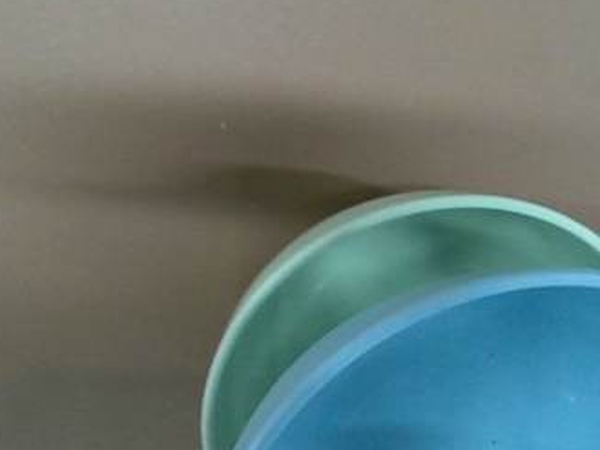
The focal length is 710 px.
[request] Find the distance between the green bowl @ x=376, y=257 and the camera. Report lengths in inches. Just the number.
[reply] 8.7
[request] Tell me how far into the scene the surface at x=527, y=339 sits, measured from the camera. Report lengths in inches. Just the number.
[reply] 7.0
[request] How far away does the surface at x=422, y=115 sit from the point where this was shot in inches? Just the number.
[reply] 9.0
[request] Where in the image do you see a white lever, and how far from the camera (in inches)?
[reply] not visible
